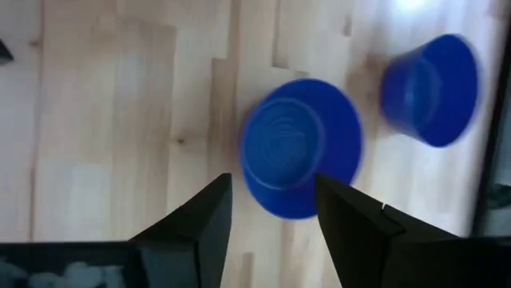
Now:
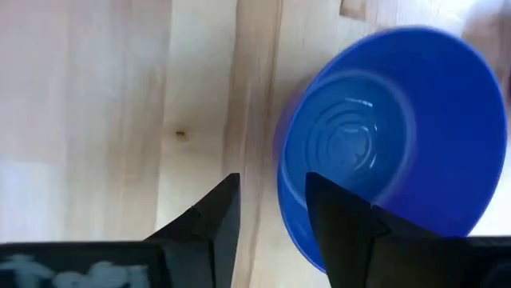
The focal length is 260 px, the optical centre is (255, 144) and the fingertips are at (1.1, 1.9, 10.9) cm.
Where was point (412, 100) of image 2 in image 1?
[319, 116]
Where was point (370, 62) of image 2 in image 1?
[292, 94]
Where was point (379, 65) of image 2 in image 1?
[297, 95]
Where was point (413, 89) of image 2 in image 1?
[319, 108]
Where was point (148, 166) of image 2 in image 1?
[162, 164]
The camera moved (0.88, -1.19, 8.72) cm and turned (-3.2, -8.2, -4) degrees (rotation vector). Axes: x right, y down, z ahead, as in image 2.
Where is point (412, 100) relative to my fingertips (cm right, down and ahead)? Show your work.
Match in image 1: (319, 116)
Lens distortion: small
With the camera's turn undone = (319, 116) rotated by (3.2, 8.2, 4) degrees = (363, 106)
Parallax in x = 363 - 412 = -49 px
Pixels from centre = 363 - 255 = 108 px
Depth = (focal length * move right - pixels from centre * move ahead) / parallax = (260 * 0.88 - 108 * 8.72) / (-49) = (228.8 - 941.76) / (-49) = -712.96 / (-49) = 14.6 cm
Right of the camera = (x - centre x) * depth / focal length = (412 - 255) * 14.6 / 260 = 8.8 cm
Down from the camera = (y - centre y) * depth / focal length = (100 - 144) * 14.6 / 260 = -2.5 cm
From the fingertips = (right, down, depth) - fingertips = (8.8, -2.5, 14.6) - (1.1, 1.9, 10.9) = (7.7, -4.4, 3.7) cm
Would closing now pinch that exact spot? no
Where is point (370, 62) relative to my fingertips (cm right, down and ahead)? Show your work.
Match in image 1: (292, 94)
Lens distortion: small
With the camera's turn undone = (292, 94) rotated by (3.2, 8.2, 4) degrees = (336, 81)
Parallax in x = 336 - 370 = -34 px
Pixels from centre = 336 - 255 = 81 px
Depth = (focal length * move right - pixels from centre * move ahead) / parallax = (260 * 0.88 - 81 * 8.72) / (-34) = (228.8 - 706.32) / (-34) = -477.52 / (-34) = 14.0 cm
Right of the camera = (x - centre x) * depth / focal length = (370 - 255) * 14.0 / 260 = 6.2 cm
Down from the camera = (y - centre y) * depth / focal length = (62 - 144) * 14.0 / 260 = -4.4 cm
From the fingertips = (right, down, depth) - fingertips = (6.2, -4.4, 14.0) - (1.1, 1.9, 10.9) = (5.1, -6.3, 3.1) cm
Would closing now pinch that exact spot? no
